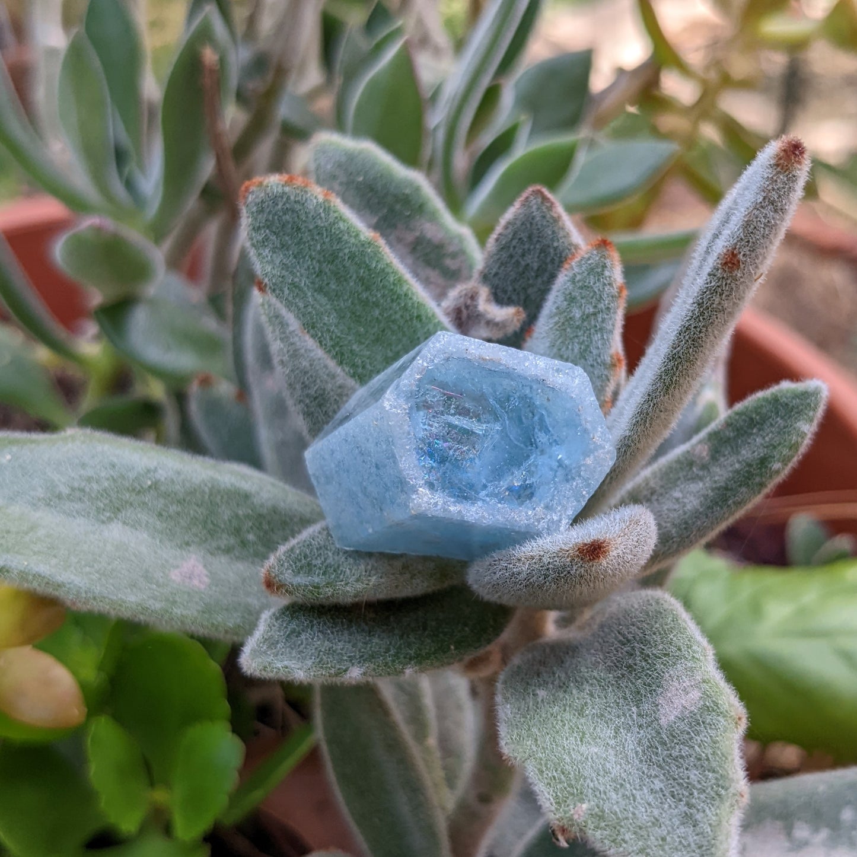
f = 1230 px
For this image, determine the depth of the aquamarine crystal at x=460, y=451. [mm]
Around 102 mm.

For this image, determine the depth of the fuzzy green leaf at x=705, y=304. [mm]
Around 100 mm.

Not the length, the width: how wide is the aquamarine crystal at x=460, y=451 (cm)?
About 1.9 cm across.

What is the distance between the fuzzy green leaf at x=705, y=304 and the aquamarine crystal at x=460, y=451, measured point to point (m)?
Around 0.023 m.

